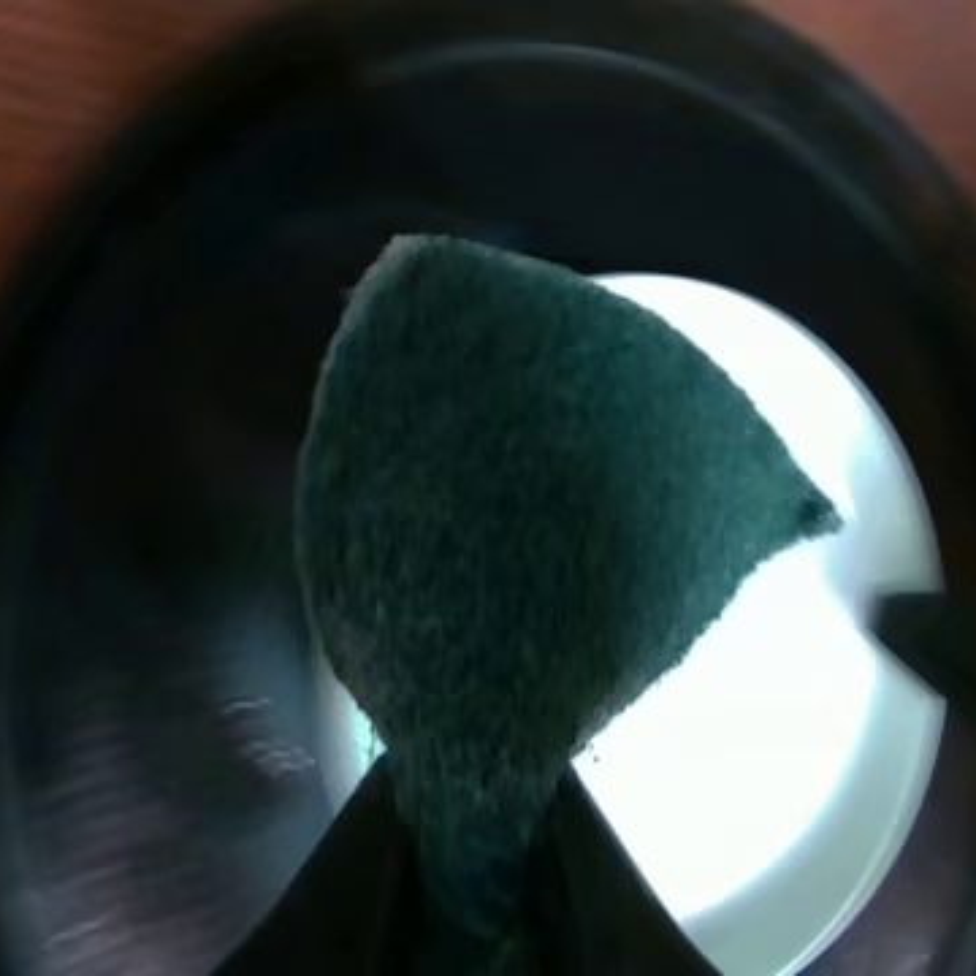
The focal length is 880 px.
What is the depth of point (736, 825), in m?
0.248
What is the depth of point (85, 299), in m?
0.186
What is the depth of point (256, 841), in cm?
19.1
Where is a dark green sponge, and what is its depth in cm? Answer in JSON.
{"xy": [551, 483], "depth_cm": 8.2}
